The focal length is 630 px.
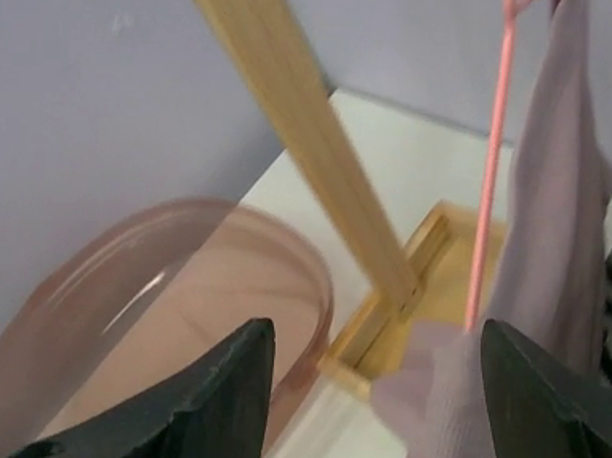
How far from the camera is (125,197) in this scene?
0.827 metres

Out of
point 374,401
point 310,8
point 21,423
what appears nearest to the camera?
point 374,401

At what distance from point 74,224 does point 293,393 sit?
1.144ft

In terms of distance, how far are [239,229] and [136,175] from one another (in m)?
0.163

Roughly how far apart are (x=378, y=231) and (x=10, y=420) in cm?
49.1

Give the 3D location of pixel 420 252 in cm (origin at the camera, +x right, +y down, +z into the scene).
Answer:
(12.9, 2.6, 69.6)

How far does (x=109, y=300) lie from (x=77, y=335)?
57 millimetres

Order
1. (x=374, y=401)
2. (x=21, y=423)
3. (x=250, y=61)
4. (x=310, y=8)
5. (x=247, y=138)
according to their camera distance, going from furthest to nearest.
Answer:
(x=247, y=138)
(x=310, y=8)
(x=21, y=423)
(x=374, y=401)
(x=250, y=61)

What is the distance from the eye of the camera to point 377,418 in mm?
648

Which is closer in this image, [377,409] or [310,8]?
[377,409]

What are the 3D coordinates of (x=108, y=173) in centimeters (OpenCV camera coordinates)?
(-23.7, -6.6, 79.5)

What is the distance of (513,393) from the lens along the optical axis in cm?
11.0

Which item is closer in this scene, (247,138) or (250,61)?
(250,61)

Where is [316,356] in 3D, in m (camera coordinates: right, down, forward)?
(0.011, 0.128, 0.629)

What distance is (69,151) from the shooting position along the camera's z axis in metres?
0.748

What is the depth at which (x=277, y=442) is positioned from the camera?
2.217ft

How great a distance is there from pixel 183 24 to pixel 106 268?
0.312 meters

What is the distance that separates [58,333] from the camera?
2.601 ft

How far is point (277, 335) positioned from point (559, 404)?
2.209 ft

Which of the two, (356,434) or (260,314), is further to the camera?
(260,314)

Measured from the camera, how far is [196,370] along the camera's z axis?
111mm

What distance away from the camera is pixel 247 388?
120mm

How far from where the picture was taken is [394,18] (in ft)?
2.443
